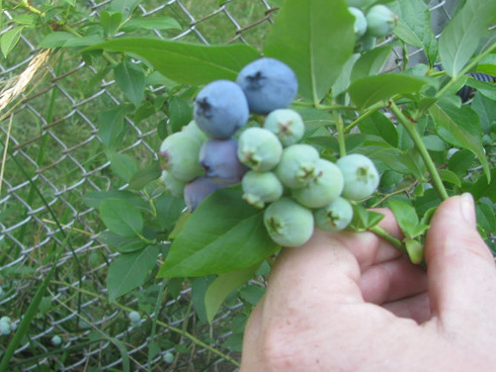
The unripe green blueberry near (321, 186) is how far from the green leaf near (185, 57)? Answer in m. 0.059
Estimate the distance from the camera to the ripe blue blueberry near (268, 85). Answer in m. 0.284
does the unripe green blueberry near (321, 186) exceed 0.5 m in distance from the camera No
Camera distance of the green leaf near (185, 57)? Answer in m. 0.292
If you stretched a string from the blueberry cluster near (263, 155) straight to the ripe blue blueberry near (268, 85), how long would it be? Answer in m. 0.023
Pixel (214, 201) closer than pixel (449, 117)? Yes
What's the depth of the blueberry cluster near (263, 155) in this frame? Answer in m. 0.276
I'd like the distance from the camera to pixel (340, 14). Answer in m. 0.281
